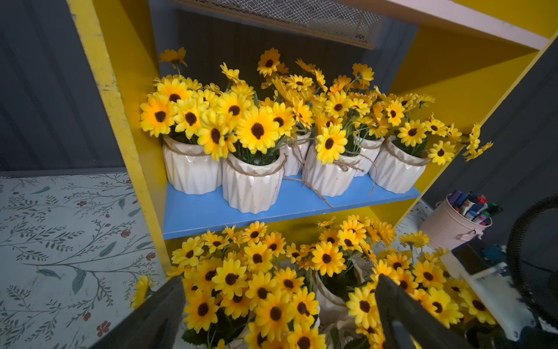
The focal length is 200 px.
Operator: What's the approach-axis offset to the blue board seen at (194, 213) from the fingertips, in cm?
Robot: Approximately 15.8 centimetres.
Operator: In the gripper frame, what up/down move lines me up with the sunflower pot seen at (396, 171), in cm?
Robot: 7.7 centimetres down.
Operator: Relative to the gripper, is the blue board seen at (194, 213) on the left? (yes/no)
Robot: Yes.
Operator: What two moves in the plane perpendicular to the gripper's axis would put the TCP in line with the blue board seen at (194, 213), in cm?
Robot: 11.8 centimetres left, 8.2 centimetres down.
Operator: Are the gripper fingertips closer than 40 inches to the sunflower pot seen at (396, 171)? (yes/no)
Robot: Yes.
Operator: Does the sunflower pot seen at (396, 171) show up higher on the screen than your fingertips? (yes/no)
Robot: Yes.
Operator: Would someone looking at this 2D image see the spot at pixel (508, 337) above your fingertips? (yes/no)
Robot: No.
